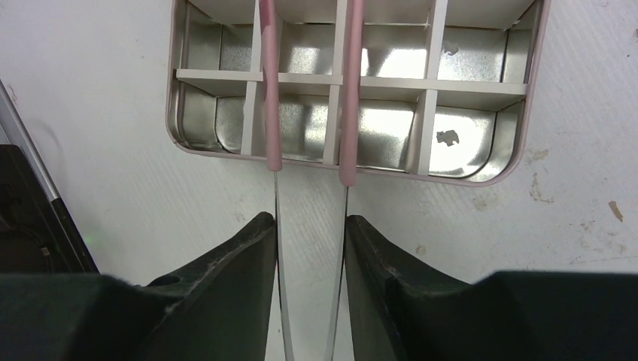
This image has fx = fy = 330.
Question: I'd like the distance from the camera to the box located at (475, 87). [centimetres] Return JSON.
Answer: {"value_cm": 14.7}

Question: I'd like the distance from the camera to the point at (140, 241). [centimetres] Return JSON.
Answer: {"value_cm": 25.8}

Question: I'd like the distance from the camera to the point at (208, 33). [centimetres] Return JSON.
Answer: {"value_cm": 20.8}

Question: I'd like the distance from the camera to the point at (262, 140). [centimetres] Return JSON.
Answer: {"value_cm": 18.7}

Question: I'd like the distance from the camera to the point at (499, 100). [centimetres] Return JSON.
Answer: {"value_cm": 15.7}

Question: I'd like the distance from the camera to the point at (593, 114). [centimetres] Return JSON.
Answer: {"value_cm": 18.3}

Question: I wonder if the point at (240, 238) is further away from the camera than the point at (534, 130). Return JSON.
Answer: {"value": false}

